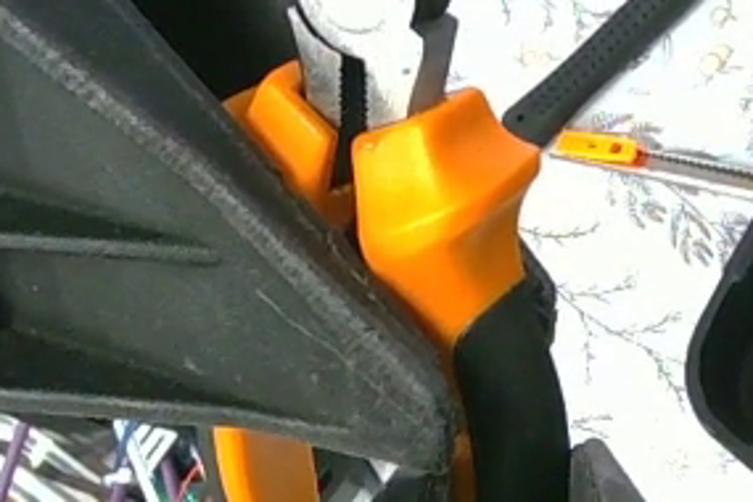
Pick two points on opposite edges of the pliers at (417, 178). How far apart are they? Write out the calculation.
Real size: about 2.8 cm
Endpoints: (310, 201), (540, 152)
Size in the image = sqrt((540 - 310)^2 + (201 - 152)^2) = 235 px
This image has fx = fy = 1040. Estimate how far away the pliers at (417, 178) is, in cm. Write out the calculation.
Distance = focal length * real size / size in the image = 1040 * 2.8 / 235 = 12.4 cm
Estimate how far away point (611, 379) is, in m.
0.36
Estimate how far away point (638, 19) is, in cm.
38.7
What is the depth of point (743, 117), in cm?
36.4
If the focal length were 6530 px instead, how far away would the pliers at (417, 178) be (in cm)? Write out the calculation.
Distance = focal length * real size / size in the image = 6530 * 2.8 / 235 = 77.8 cm
